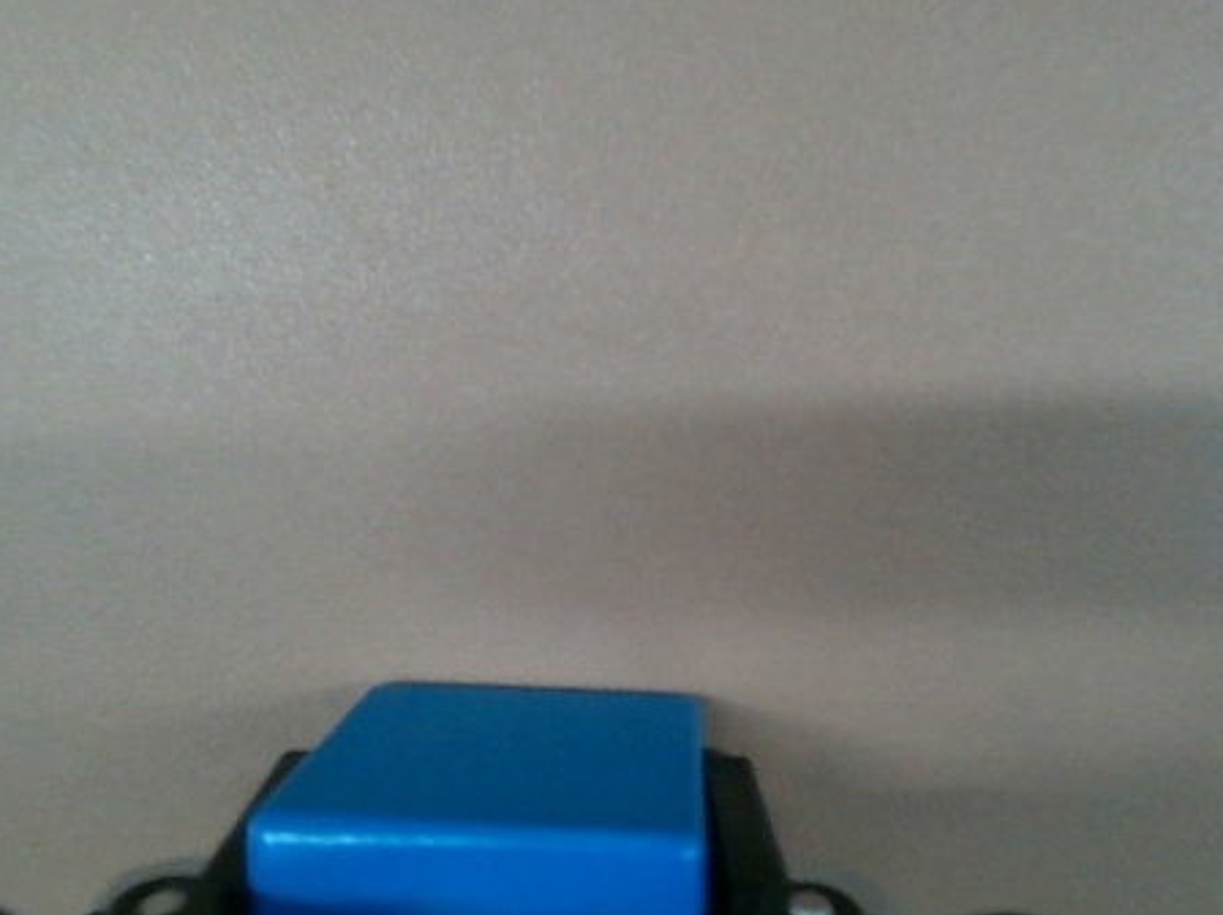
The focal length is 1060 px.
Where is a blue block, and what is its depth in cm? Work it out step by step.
Pixel: (480, 867)
Edge pixels: (249, 880), (704, 880)
Apparent span = 704 - 249 = 455 px
Physical span ≈ 5.0 cm
Distance from the camera = focal length * physical span / apparent span = 1060 * 5.0 / 455 = 11.6 cm
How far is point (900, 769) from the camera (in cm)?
15.2
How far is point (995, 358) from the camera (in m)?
0.146
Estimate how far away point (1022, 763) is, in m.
0.150
